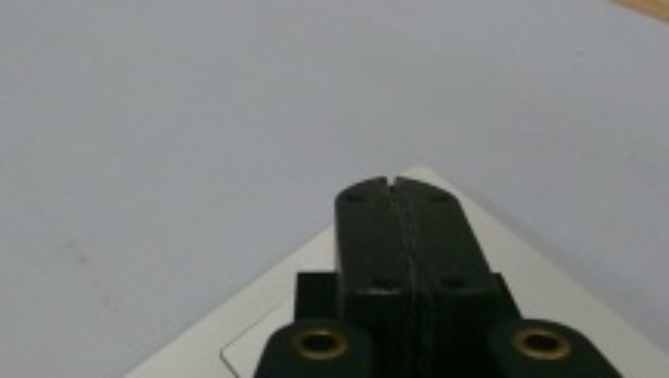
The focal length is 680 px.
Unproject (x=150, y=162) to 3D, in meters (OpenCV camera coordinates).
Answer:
(-0.052, -0.007, 0.191)

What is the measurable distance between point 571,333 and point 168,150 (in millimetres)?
143

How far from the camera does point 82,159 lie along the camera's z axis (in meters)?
0.192

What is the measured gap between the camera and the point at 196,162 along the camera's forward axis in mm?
190

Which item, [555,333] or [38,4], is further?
[38,4]

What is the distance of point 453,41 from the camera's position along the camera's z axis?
8.58 inches

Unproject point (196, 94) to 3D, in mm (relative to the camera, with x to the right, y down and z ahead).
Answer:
(-42, -29, 207)

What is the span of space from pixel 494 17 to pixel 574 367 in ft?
0.582

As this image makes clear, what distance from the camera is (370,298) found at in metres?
0.078

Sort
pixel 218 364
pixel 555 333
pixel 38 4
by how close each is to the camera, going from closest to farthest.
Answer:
pixel 555 333
pixel 218 364
pixel 38 4

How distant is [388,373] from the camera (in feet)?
0.259

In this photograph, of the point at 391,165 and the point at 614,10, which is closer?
the point at 391,165

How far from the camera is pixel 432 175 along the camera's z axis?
0.599 feet

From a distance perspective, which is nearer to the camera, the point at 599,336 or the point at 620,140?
the point at 599,336

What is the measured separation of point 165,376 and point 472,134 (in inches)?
4.34

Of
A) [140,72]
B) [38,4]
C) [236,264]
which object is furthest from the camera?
[38,4]

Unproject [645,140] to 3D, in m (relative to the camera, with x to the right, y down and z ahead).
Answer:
(0.088, -0.014, 0.190)

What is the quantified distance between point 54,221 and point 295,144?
0.225 feet

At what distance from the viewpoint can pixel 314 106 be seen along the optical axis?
202 mm

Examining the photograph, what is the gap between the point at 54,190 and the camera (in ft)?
0.609

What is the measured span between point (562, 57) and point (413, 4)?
0.053 metres

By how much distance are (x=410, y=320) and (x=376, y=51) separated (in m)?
0.150

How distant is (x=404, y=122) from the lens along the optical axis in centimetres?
19.7
